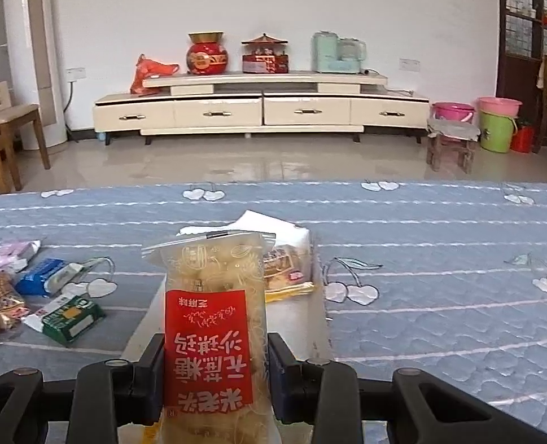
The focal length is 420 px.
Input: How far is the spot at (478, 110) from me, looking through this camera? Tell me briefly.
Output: Depth: 257 cm.
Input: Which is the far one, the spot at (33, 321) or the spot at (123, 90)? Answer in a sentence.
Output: That's the spot at (123, 90).
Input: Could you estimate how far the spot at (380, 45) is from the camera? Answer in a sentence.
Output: The spot at (380, 45) sits about 249 cm away.
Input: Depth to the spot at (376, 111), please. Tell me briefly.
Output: Somewhere near 248 cm.
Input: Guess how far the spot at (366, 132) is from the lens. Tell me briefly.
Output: 267 cm.
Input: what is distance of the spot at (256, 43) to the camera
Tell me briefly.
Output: Roughly 240 cm from the viewpoint.
